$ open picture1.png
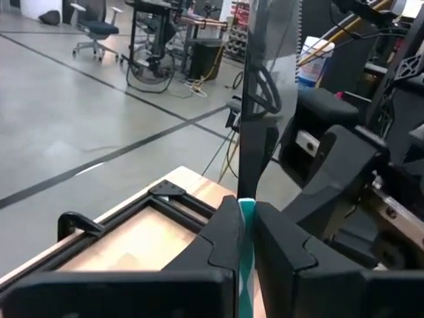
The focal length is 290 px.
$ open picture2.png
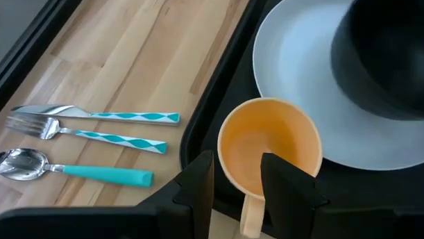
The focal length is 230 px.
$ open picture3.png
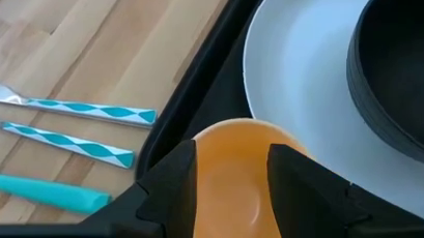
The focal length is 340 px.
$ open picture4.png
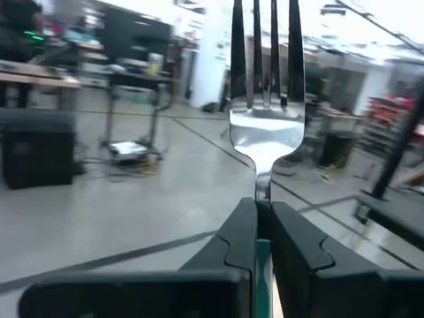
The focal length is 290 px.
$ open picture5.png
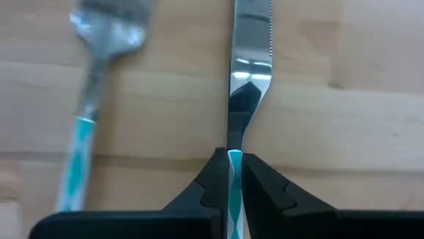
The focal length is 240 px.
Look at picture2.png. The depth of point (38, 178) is 0.28 metres.
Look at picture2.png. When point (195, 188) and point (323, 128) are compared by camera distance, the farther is point (323, 128).
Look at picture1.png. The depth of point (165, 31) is 3.83 metres.
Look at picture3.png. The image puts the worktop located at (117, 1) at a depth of 0.33 metres.
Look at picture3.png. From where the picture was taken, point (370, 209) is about 0.06 metres away.
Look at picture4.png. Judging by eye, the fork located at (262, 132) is 0.12 metres from the camera.
